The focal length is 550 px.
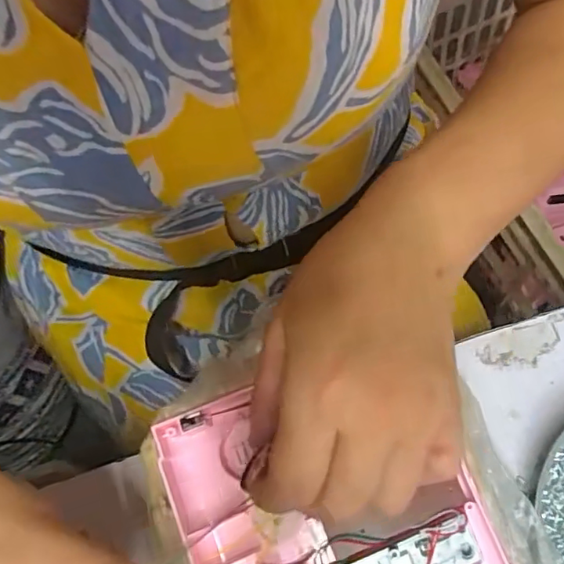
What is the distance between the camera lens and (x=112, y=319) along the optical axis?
15.89 inches

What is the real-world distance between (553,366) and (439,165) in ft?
0.478

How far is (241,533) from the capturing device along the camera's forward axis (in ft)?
0.849

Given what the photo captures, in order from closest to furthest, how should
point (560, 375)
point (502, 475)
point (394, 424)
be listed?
point (394, 424) < point (502, 475) < point (560, 375)

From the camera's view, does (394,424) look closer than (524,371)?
Yes

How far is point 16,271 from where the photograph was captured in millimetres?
465

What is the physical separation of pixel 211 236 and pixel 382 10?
0.508ft

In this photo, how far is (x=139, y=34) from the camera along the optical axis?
0.188 m

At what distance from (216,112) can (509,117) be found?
12.8 cm

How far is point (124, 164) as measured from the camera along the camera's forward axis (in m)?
0.223

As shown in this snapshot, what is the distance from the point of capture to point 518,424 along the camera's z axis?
0.925 ft

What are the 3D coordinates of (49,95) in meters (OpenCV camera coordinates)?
(-0.071, -0.058, 0.198)

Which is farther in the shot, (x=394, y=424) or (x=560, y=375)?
(x=560, y=375)

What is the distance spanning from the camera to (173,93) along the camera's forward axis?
20.5cm

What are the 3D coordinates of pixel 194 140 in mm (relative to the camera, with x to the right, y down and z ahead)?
(-30, -52, 221)

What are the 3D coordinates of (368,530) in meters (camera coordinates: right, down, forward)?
(0.041, 0.116, 0.240)

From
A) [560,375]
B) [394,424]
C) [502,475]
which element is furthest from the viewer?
[560,375]

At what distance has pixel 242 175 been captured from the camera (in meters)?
0.246

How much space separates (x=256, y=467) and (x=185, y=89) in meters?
0.162

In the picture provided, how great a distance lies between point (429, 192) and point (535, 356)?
0.439 feet

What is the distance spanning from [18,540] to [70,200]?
126 mm

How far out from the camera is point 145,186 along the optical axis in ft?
0.775

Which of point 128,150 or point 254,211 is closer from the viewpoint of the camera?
point 128,150
